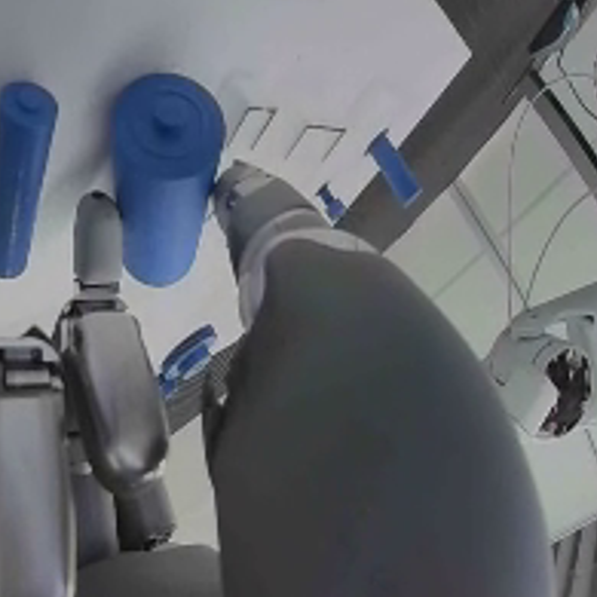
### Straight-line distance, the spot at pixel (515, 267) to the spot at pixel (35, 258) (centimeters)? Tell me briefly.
roughly 169.6cm

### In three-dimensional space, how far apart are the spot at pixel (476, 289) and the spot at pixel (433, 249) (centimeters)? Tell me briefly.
Looks like 22.5cm.

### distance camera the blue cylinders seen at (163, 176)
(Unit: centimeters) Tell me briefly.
10.2cm, roughly.

